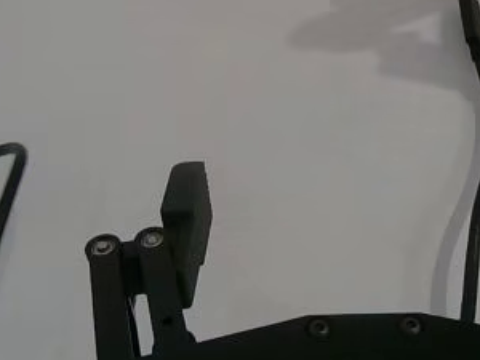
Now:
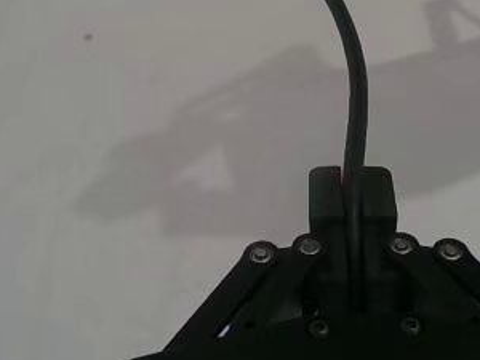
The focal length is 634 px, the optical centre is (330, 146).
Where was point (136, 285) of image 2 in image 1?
hidden
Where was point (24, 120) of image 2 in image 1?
[70, 27]
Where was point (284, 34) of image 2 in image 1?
out of view
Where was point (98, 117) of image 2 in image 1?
[145, 32]
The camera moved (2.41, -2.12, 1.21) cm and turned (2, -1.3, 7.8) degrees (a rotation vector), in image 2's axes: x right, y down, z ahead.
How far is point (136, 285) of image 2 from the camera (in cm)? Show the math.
Match in image 1: hidden, so can't triangulate
Depth ~ 26.7 cm
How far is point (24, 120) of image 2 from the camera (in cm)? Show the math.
Match in image 1: (70, 27)
Lens distortion: small
Without the rotation = (70, 27) rotated by (-2, 1.3, -7.8) degrees = (76, 85)
Shift in x = 76 - 24 = 52 px
Pixels from centre = 76 - 330 = -254 px
Depth = (focal length * move right - pixels from centre * move ahead) / shift = (634 * 2.41 - (-254) * 1.21) / 52 = (1527.94 - (-307.34)) / 52 = 1835.28 / 52 = 35.3 cm
